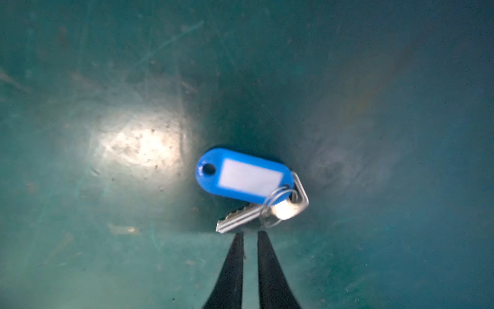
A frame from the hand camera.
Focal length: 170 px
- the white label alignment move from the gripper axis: Right: 1 mm; up: 34 mm
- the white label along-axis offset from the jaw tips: 7 mm
